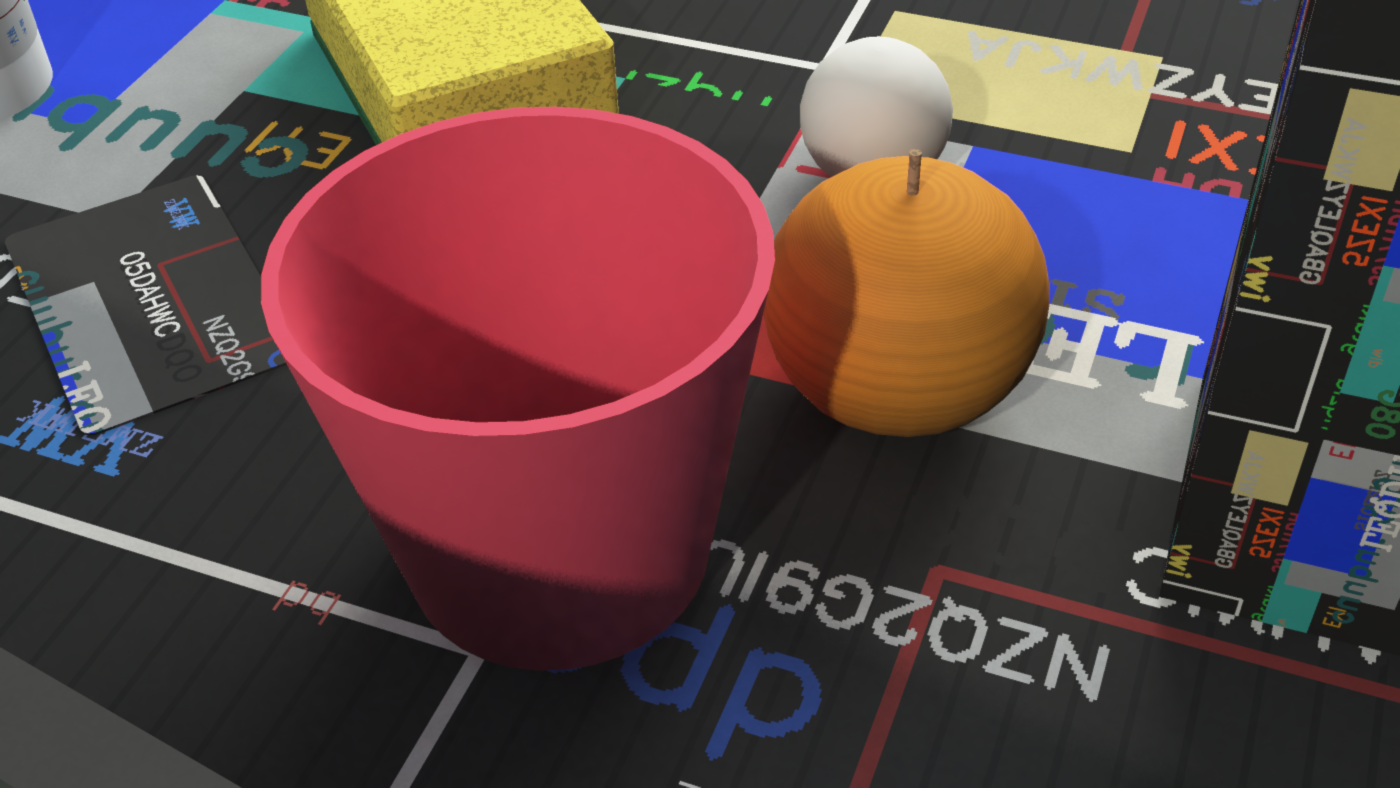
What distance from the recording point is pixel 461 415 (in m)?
0.35

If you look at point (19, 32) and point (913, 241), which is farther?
point (19, 32)

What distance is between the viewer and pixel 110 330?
1.325 feet

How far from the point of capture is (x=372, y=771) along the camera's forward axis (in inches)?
12.27

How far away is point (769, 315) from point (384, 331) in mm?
83

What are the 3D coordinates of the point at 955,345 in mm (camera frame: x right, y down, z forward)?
(52, -10, 333)

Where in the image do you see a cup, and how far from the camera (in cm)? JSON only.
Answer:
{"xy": [526, 326], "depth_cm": 35.1}

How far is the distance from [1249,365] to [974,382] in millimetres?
66

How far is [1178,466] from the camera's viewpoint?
362 mm

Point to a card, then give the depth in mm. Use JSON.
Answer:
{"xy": [145, 303], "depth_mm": 411}

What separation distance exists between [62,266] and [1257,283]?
298mm

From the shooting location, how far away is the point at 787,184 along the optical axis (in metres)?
0.44

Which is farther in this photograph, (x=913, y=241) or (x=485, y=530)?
(x=913, y=241)

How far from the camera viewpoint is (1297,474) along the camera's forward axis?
0.30 m

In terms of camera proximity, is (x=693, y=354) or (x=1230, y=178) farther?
(x=1230, y=178)

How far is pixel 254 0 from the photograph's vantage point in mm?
516

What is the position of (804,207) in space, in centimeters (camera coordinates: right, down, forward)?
(2.3, -4.0, 35.2)

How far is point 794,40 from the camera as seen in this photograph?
1.610 ft

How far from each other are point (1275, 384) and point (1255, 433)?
0.042ft
